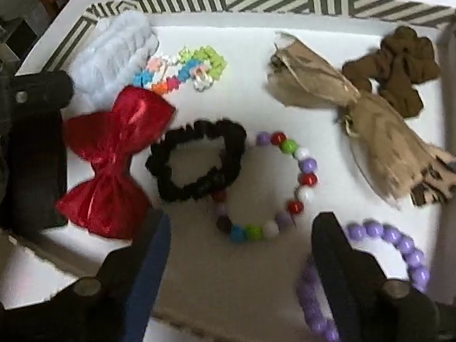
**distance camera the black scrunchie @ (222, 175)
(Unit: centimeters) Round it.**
Depth: 20cm.

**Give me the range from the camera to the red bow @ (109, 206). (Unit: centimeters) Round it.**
21cm.

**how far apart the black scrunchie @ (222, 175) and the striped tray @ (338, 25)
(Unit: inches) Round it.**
They're about 6in apart.

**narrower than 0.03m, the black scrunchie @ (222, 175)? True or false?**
false

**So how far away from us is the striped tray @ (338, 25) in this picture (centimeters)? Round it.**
Maybe 25cm.

